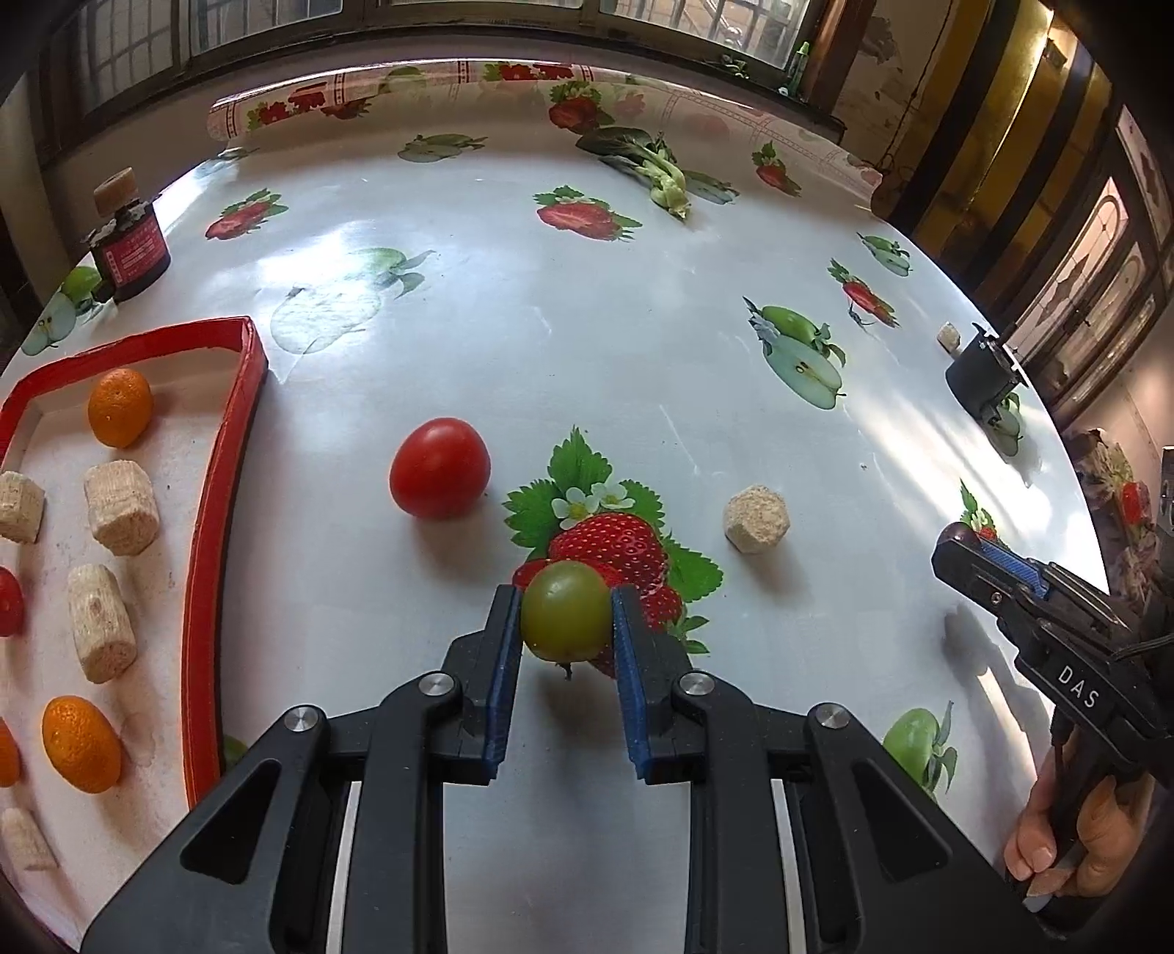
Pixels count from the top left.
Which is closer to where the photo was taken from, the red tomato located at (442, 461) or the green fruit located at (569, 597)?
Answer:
It looks like the green fruit is nearer.
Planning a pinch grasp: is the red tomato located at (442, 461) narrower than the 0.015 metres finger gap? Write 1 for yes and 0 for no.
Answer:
0
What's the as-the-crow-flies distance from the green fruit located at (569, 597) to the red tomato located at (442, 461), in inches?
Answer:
2.2 inches or so.
